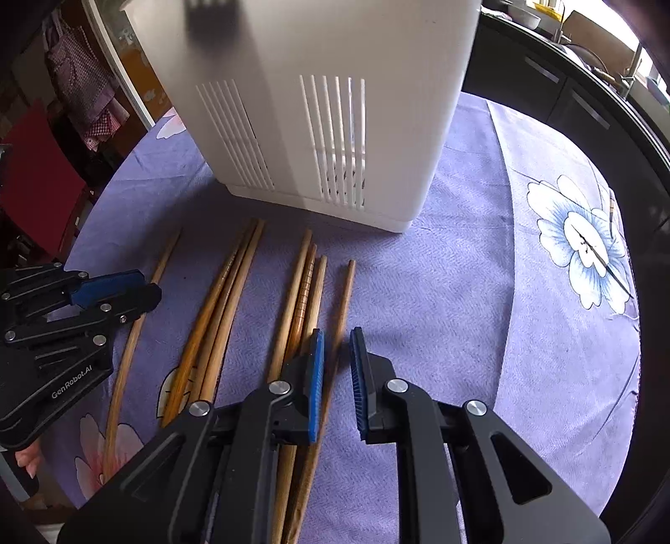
Between the point at <302, 98> and the point at <215, 378>, the object deeper in the scene is the point at <215, 378>.
Checking the point at <315, 124> against the point at <279, 304>, the one with less depth is the point at <315, 124>.
Given the point at <343, 390> and the point at <290, 247>, the farther one from the lens is the point at <290, 247>.
The point at <525, 386> has a depth from the camera of 11 cm.
The vector from the point at <525, 386> to the point at <215, 378> has a length of 18 cm.
